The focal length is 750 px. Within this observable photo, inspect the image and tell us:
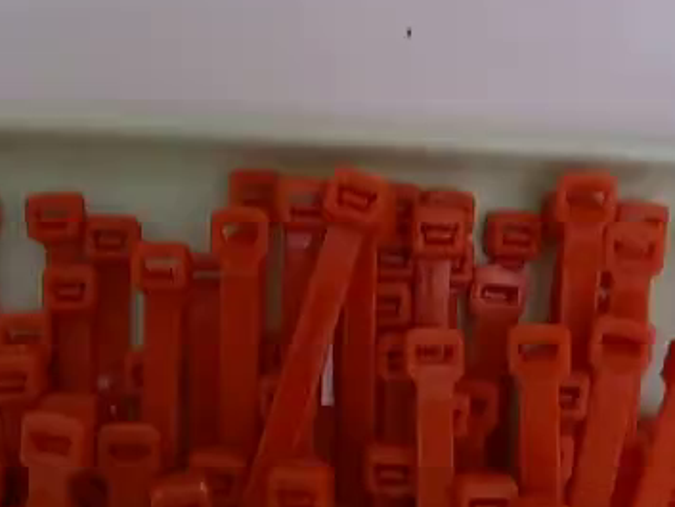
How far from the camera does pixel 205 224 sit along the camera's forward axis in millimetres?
127

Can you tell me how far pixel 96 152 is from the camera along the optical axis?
126 millimetres

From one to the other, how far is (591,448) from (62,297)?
0.089 meters

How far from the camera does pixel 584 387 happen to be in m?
0.120

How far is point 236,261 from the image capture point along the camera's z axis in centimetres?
12.0

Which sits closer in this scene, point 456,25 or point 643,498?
point 643,498

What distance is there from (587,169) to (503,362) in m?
0.036

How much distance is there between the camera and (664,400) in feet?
0.401

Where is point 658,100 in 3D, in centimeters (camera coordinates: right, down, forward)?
(6.1, -2.9, 14.8)

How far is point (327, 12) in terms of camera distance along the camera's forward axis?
0.142 metres

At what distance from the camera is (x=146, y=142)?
12.6cm

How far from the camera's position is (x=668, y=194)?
13.7 centimetres

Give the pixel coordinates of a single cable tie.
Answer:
[297, 498]

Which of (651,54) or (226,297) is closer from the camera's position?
(226,297)

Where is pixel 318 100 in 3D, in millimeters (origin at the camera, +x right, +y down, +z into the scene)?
(-4, -28, 140)

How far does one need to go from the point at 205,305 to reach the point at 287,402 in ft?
0.071
